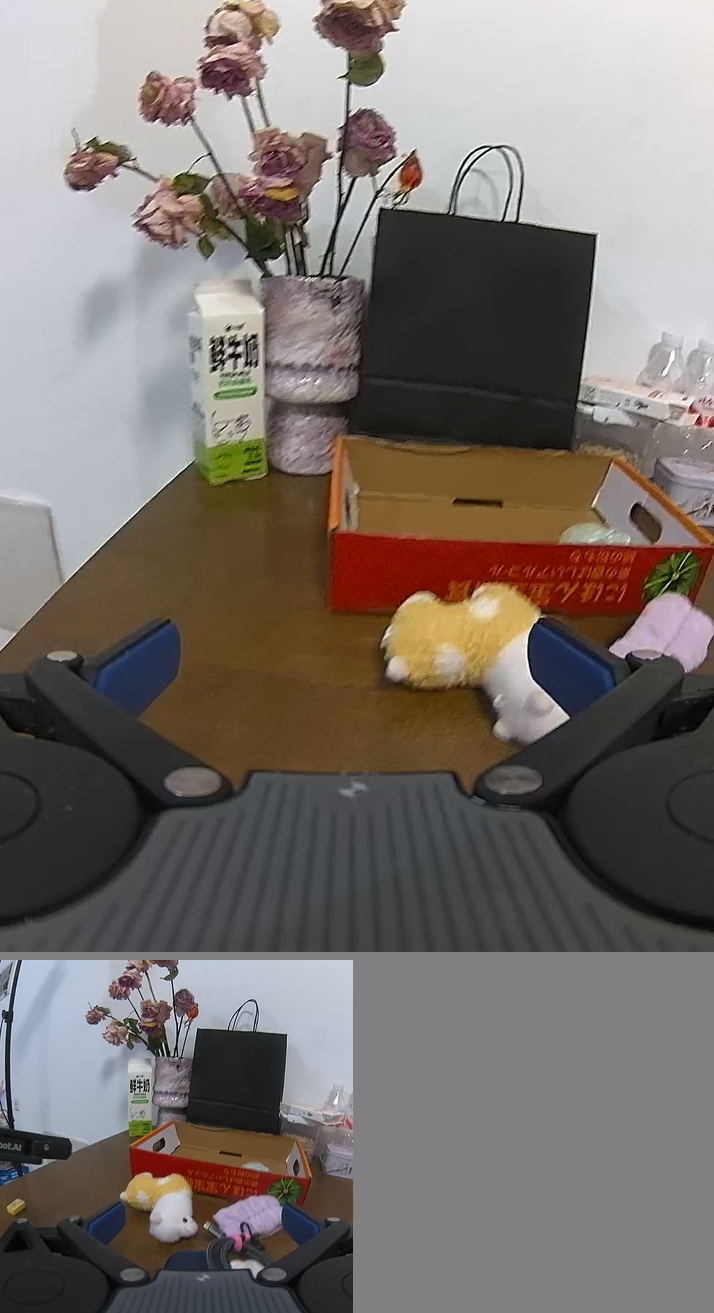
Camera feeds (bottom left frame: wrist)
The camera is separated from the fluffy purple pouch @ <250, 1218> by 0.293 metres.
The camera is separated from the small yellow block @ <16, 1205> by 0.333 metres.
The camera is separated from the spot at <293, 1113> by 0.547 metres.
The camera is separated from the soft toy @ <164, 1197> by 0.327 metres.
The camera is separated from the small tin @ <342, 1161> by 0.482 metres.
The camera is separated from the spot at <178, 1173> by 0.420 metres.
